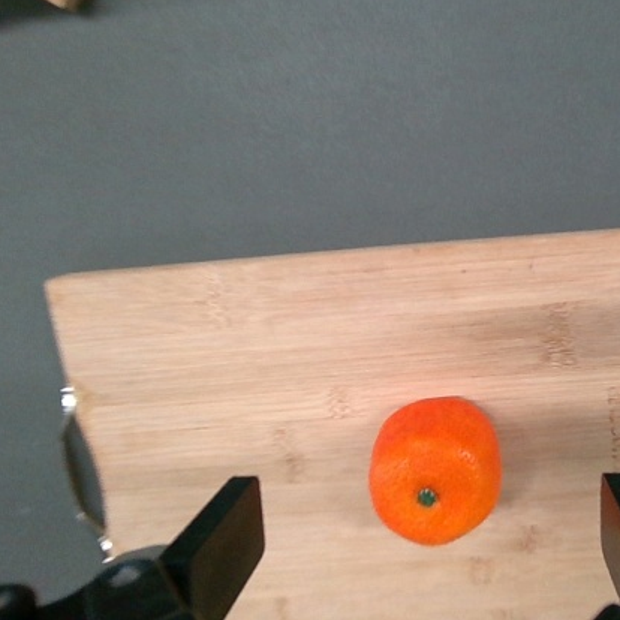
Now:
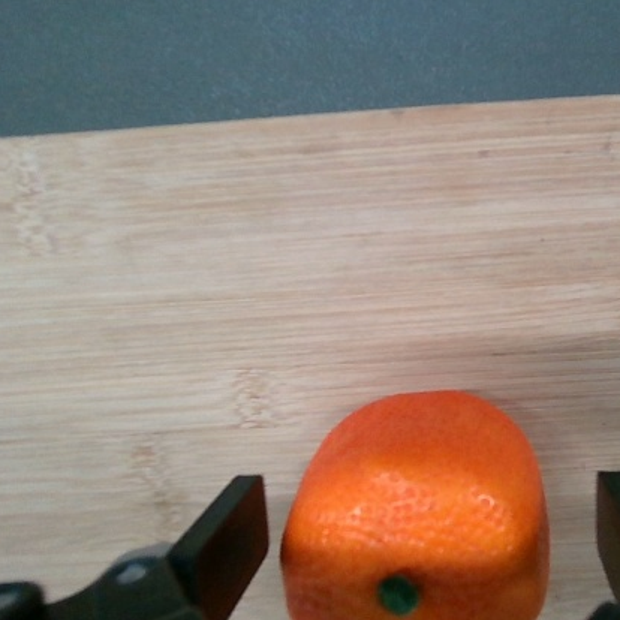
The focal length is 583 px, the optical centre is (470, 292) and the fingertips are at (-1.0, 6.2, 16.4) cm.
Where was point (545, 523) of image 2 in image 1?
[496, 465]
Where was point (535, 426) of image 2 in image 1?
[495, 414]
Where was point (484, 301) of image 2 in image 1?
[465, 349]
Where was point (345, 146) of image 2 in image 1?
[388, 268]
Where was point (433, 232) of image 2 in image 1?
[437, 313]
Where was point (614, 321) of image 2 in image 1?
[537, 358]
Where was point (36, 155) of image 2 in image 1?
[219, 274]
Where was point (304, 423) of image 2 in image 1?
[369, 415]
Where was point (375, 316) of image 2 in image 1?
[406, 357]
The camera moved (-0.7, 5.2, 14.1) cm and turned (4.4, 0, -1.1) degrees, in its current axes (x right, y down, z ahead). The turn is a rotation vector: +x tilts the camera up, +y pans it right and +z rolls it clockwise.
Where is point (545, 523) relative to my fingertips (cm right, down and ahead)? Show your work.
Same point in image 1: (496, 465)
Lens distortion: small
Without the rotation = (496, 465) rotated by (-4.4, 0, 1.1) degrees = (493, 515)
Parallax in x = 493 - 545 = -52 px
Pixels from centre = 493 - 470 = 23 px
Depth = (focal length · move right - pixels from centre · move ahead) / parallax = (583 · (-0.7) - 23 · 14.1) / (-52) = (-408.1 - 324.3) / (-52) = -732.4 / (-52) = 14.1 cm
Right of the camera = (x - centre x) · depth / focal length = (545 - 470) · 14.1 / 583 = 1.8 cm
Down from the camera = (y - centre y) · depth / focal length = (523 - 292) · 14.1 / 583 = 5.6 cm
Offset = (right, down, depth) - fingertips = (1.8, 5.6, 14.1) - (-1.0, 6.2, 16.4) = (2.8, -0.6, -2.3) cm
Would closing now pinch that exact spot? maybe
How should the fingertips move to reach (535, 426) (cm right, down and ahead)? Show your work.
Same point in image 1: (495, 414)
Lens distortion: small
Without the rotation = (495, 414) rotated by (-4.4, 0, 1.1) degrees = (493, 462)
Parallax in x = 493 - 535 = -42 px
Pixels from centre = 493 - 470 = 23 px
Depth = (focal length · move right - pixels from centre · move ahead) / parallax = (583 · (-0.7) - 23 · 14.1) / (-42) = (-408.1 - 324.3) / (-42) = -732.4 / (-42) = 17.4 cm
Right of the camera = (x - centre x) · depth / focal length = (535 - 470) · 17.4 / 583 = 1.9 cm
Down from the camera = (y - centre y) · depth / focal length = (426 - 292) · 17.4 / 583 = 4.0 cm
Offset = (right, down, depth) - fingertips = (1.9, 4.0, 17.4) - (-1.0, 6.2, 16.4) = (2.9, -2.2, 1.0) cm
Would closing now pinch that exact spot? no
